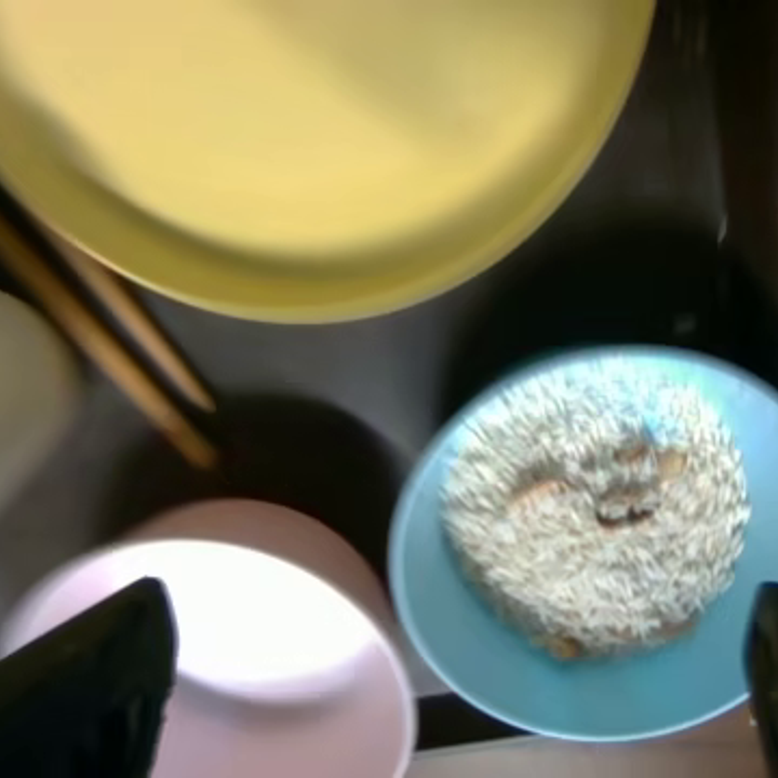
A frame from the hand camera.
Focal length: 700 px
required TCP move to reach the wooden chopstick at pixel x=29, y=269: 13 cm left / 2 cm up / 13 cm forward.
